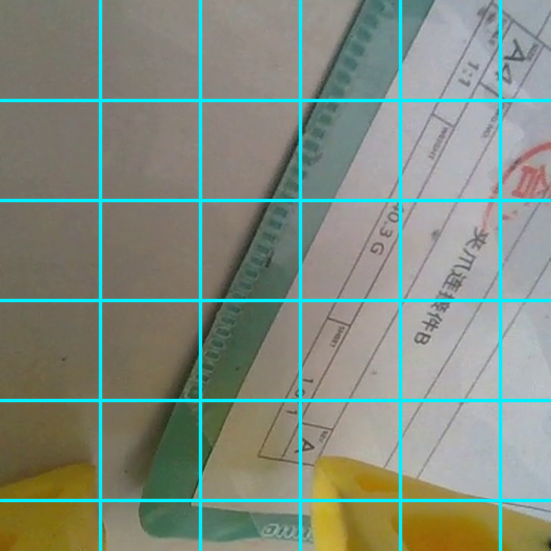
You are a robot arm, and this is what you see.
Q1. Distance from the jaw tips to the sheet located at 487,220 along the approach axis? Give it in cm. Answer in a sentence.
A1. Moving straight along its axis, the tool tip reaches the level of the sheet located at 487,220 after 1.9 centimetres.

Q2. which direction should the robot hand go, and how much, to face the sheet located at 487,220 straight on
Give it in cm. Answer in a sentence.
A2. The sideways and vertical offset from the gripper's axis to the sheet located at 487,220 is 4.6 centimetres right and 4.0 centimetres up.

